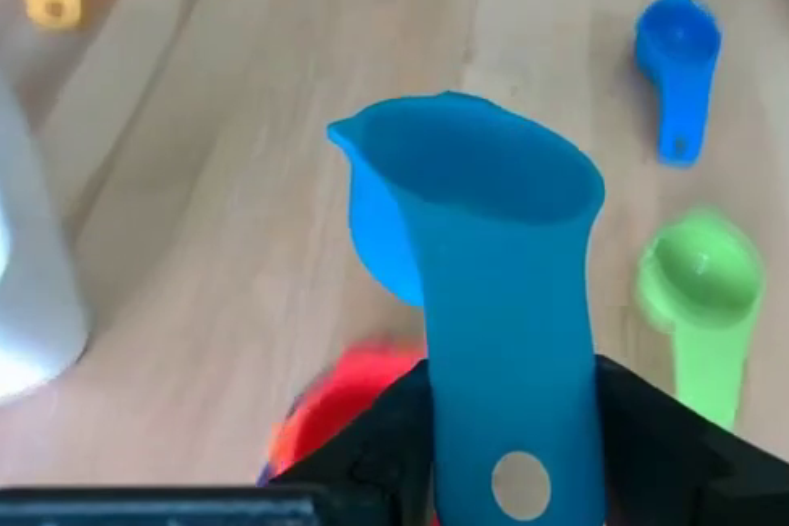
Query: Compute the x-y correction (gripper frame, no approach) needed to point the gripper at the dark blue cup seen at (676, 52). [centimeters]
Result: Right by 14.8 cm and up by 8.3 cm
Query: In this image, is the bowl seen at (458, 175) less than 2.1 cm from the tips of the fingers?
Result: No
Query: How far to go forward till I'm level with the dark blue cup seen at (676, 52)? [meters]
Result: 0.309 m
